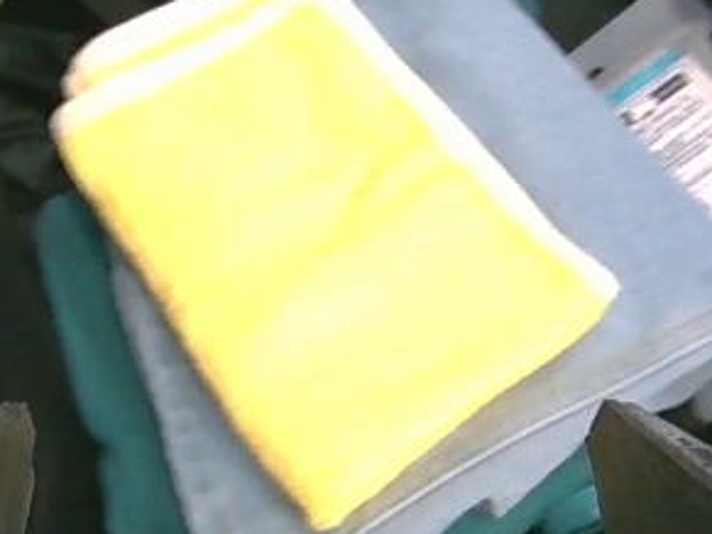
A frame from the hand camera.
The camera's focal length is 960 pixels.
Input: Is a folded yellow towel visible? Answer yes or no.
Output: Yes.
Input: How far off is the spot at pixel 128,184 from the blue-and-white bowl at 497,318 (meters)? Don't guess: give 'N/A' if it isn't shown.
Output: N/A
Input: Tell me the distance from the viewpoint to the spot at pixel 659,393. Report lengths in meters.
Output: 0.325
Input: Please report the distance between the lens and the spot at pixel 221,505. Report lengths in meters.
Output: 0.331
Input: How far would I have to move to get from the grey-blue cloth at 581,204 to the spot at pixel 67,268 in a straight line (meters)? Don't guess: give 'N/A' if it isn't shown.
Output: 0.243
